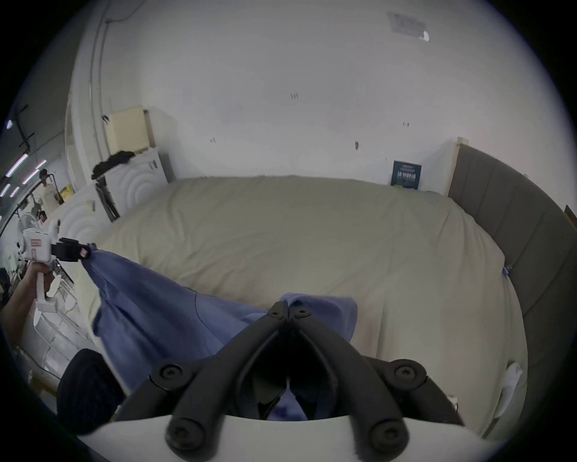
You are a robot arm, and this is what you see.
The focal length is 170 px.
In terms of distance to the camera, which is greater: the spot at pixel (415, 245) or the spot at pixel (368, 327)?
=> the spot at pixel (415, 245)
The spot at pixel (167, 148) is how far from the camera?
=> 123.8 cm
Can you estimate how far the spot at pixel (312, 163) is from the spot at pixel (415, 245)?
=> 75.2 cm
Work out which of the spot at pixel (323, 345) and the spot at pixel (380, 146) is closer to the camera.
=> the spot at pixel (323, 345)
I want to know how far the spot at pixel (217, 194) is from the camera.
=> 82.8 cm
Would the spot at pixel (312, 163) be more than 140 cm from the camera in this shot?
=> no
